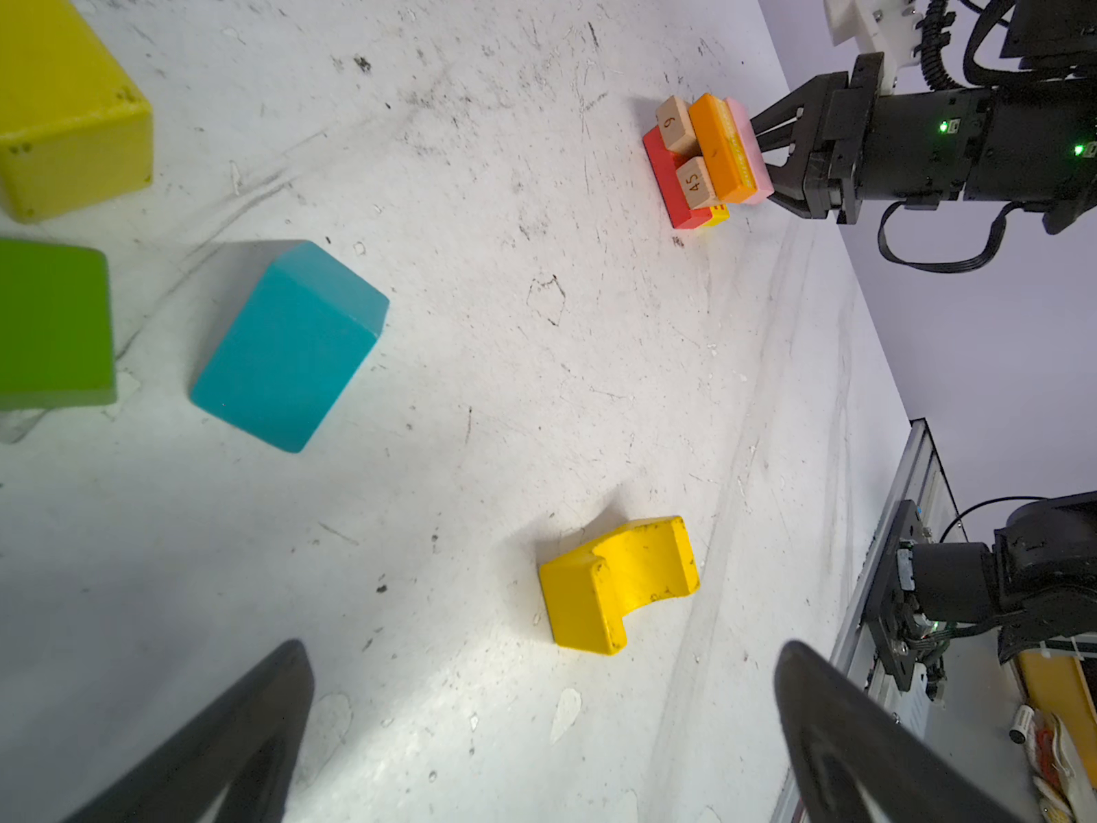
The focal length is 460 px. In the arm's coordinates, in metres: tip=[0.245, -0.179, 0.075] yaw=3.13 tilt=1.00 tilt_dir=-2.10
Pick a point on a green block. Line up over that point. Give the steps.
Green block: at (5, 304)
Spot straight below the gripper: (415, 646)
Error right in the image: about -0.100 m
Error up in the image: about 0.065 m
Image right, in the arm's axes = (cos(yaw), sin(yaw)) = (cos(3.13), sin(3.13)) = (-1.000, 0.012)
Image up, in the arm's axes = (-sin(yaw), cos(yaw)) = (-0.012, -1.000)
Move = error right * image right + error up * image up = -0.100 * (-1.000, 0.012) + 0.065 * (-0.012, -1.000) = (0.099, -0.066) m
Target = tip + move = (0.245, -0.179) + (0.099, -0.066) = (0.344, -0.245) m
Length of the move = sqrt(0.099^2 + (-0.066)^2) = 0.119 m
Lined up to begin with (within 0.02 m)? 0.119 >= 0.02, so no
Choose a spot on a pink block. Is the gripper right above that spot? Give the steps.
Pink block: at (768, 184)
Spot straight below the gripper: (415, 646)
Error right in the image: about 0.197 m
Error up in the image: about 0.246 m
Image right, in the arm's axes = (cos(yaw), sin(yaw)) = (cos(3.13), sin(3.13)) = (-1.000, 0.012)
Image up, in the arm's axes = (-sin(yaw), cos(yaw)) = (-0.012, -1.000)
Move = error right * image right + error up * image up = 0.197 * (-1.000, 0.012) + 0.246 * (-0.012, -1.000) = (-0.200, -0.244) m
Target = tip + move = (0.245, -0.179) + (-0.200, -0.244) = (0.045, -0.423) m
Length of the move = sqrt((-0.200)^2 + (-0.244)^2) = 0.315 m
Lined up (within 0.02 m)? 0.315 >= 0.02, so no
